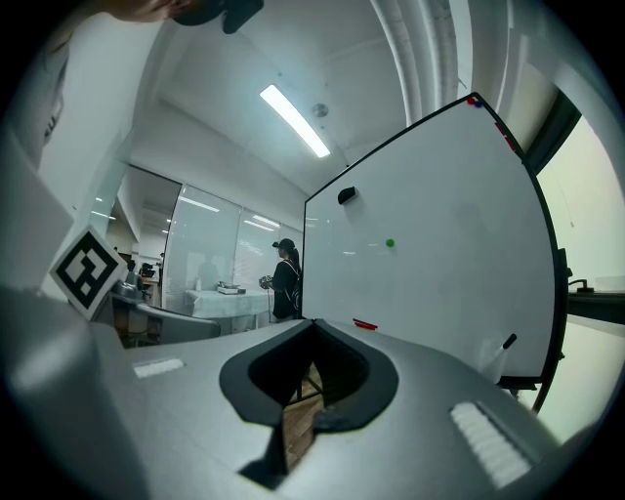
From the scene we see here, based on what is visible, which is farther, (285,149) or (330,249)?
(285,149)

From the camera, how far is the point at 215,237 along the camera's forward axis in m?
2.224

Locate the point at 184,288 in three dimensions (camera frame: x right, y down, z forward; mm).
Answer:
(-1945, 613, 1724)

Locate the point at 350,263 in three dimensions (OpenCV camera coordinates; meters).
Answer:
(0.169, 0.077, 0.699)

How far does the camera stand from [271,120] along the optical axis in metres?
1.901

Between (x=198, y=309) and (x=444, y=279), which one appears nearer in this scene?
(x=444, y=279)

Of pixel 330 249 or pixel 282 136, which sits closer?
pixel 330 249

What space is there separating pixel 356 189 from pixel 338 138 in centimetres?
221.0

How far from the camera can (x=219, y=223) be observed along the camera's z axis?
2.291 m

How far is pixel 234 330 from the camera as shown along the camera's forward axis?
2.177 meters

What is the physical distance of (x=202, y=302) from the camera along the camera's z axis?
58.04 inches

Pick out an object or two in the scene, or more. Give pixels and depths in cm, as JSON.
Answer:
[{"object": "magnet", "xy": [391, 242], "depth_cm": 52.8}]

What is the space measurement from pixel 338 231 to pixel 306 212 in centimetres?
45.4

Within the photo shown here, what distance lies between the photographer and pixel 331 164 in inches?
114.05

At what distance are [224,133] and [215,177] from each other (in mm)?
867

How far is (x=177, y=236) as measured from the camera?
172.7cm

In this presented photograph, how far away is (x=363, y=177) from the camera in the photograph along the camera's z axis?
26.82 inches

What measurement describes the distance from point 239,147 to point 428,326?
3.625 m
